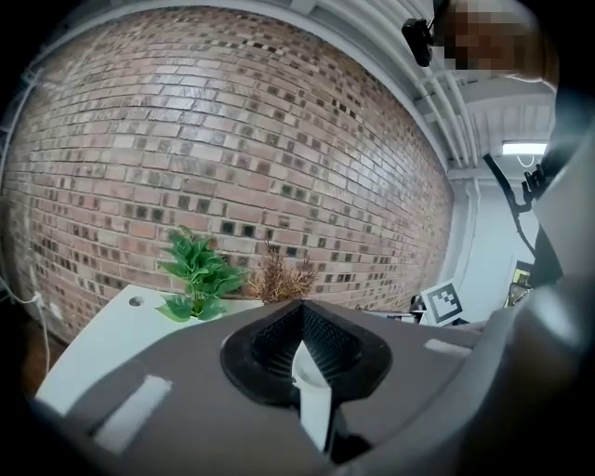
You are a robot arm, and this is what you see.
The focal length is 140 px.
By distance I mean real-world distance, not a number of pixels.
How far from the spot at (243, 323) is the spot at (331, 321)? 53 millimetres
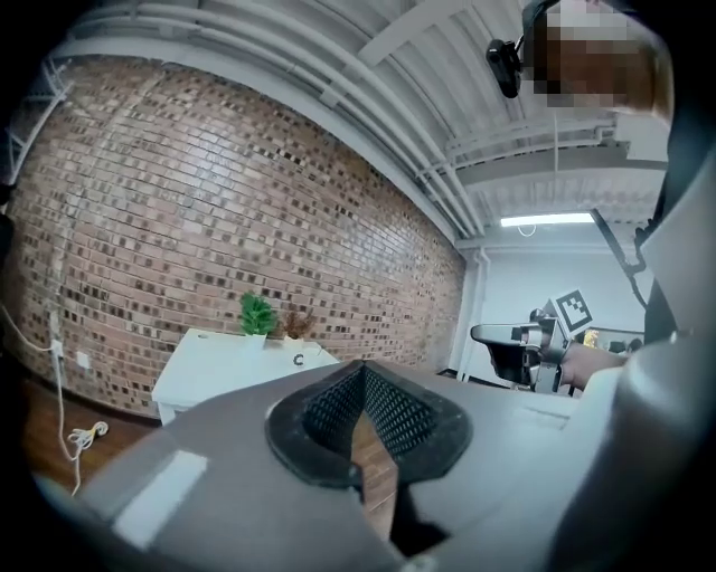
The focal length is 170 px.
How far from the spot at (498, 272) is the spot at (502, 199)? 1313 millimetres
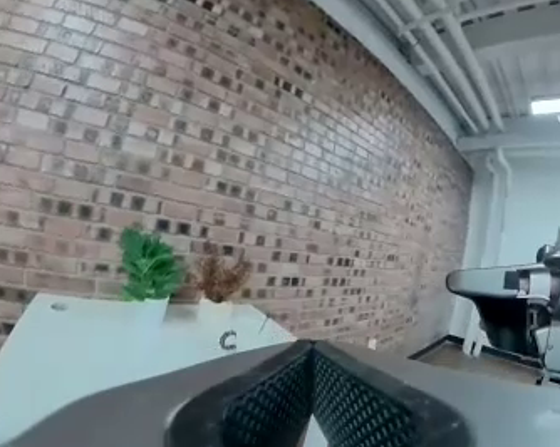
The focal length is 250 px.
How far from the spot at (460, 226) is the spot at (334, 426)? 3250 millimetres
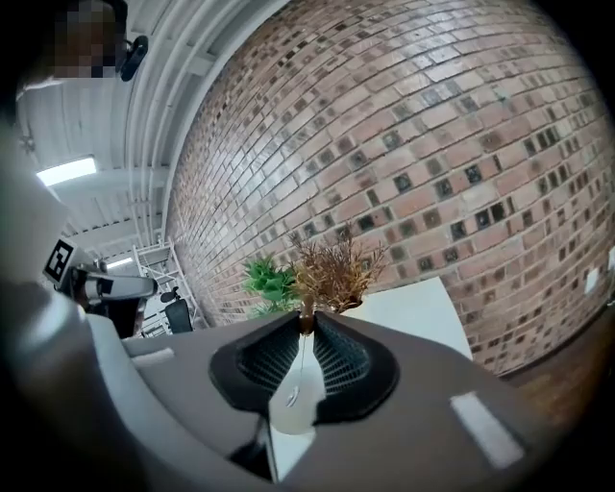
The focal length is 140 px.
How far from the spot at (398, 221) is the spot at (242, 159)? 701 millimetres
